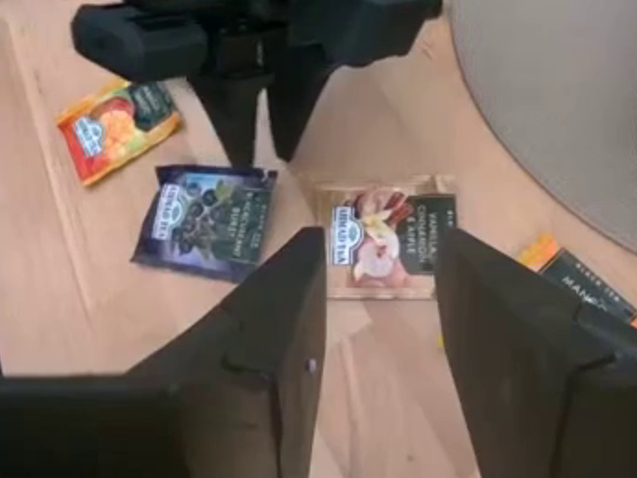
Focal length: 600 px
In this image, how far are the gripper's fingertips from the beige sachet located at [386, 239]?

Around 8.0 inches to the beige sachet located at [386, 239].

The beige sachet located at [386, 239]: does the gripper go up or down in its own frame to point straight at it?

To aim directly at the beige sachet located at [386, 239], the end effector must shift, in its own frame, down.

